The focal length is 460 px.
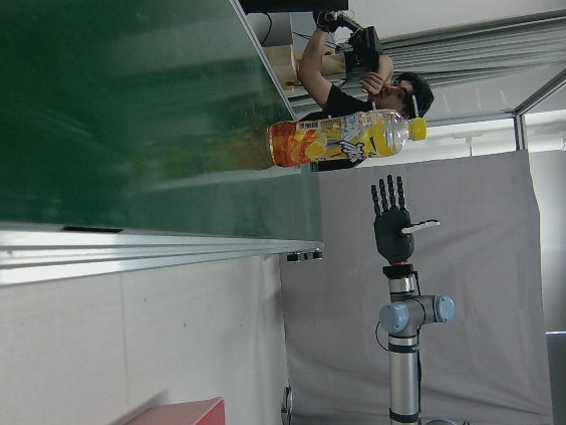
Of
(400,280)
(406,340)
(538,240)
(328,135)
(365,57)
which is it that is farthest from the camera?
(365,57)

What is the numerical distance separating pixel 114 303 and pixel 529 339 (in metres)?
1.52

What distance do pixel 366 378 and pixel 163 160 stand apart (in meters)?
1.60

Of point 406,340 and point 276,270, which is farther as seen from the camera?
point 276,270

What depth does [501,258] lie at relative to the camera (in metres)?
1.64

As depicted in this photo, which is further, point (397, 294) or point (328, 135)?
point (397, 294)

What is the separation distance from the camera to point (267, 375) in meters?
1.41

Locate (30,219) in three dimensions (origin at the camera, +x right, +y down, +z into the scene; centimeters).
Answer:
(-8.9, 0.3, 16.4)

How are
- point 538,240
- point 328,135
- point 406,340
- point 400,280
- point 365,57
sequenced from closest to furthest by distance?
1. point 328,135
2. point 406,340
3. point 400,280
4. point 538,240
5. point 365,57

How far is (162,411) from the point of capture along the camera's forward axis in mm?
629

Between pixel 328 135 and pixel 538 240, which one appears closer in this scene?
pixel 328 135

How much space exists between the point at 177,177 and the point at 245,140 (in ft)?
0.73

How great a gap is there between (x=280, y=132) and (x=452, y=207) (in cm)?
118.2

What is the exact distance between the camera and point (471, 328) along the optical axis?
64.53 inches

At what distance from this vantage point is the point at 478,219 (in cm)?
165.7

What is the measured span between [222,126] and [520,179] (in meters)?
1.51

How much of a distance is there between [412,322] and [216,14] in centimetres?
98.3

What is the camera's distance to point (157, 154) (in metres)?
0.27

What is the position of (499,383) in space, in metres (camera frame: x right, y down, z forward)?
(0.764, 0.603, 1.608)

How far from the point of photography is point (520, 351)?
5.269 feet

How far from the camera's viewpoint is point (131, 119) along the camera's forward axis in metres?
0.24

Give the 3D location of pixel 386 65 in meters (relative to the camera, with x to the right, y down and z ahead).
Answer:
(0.486, -0.685, 2.169)

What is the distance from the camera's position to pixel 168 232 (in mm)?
281
